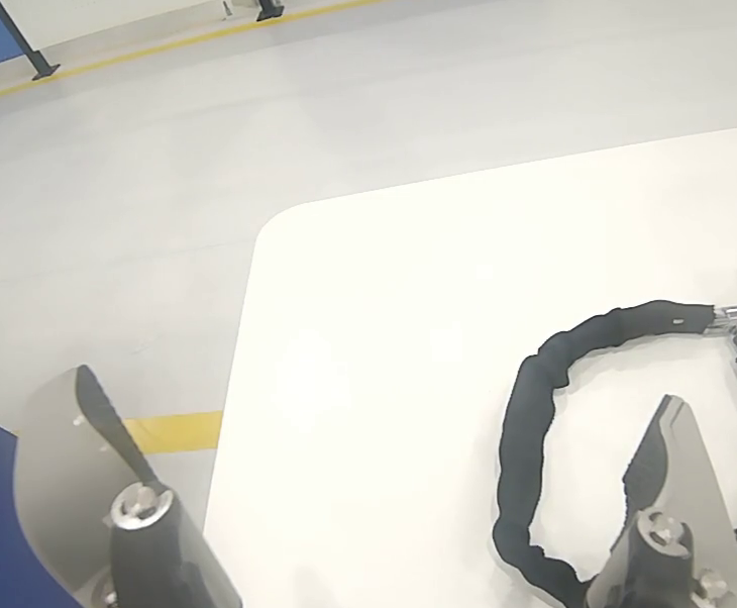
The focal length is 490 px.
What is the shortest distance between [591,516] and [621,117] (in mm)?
1688

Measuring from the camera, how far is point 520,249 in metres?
0.424

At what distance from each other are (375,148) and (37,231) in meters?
1.307

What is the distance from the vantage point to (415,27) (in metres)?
2.324

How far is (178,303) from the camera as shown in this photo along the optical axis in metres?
1.492

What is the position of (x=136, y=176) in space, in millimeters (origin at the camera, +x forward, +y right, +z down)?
(2014, -897, -489)

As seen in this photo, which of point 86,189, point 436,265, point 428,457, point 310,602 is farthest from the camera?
point 86,189

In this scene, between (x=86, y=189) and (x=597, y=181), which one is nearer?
(x=597, y=181)

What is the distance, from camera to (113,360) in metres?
1.407

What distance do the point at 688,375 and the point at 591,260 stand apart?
0.416 feet

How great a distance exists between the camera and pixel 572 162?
482 mm

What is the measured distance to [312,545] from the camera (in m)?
0.295

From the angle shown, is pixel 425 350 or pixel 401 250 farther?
pixel 401 250

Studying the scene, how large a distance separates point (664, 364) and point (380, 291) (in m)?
0.233

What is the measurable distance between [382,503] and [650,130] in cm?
166.4

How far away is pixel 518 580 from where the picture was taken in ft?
0.819

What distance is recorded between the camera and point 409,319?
40.3 cm

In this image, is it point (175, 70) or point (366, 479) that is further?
point (175, 70)

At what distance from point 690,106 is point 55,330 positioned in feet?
7.076

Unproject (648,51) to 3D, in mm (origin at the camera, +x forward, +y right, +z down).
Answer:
(1831, 1047, -950)

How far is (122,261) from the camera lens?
1.685 m

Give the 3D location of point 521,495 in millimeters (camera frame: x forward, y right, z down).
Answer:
(266, 90, 112)

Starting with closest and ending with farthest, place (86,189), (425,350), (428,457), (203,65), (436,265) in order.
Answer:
(428,457) < (425,350) < (436,265) < (86,189) < (203,65)
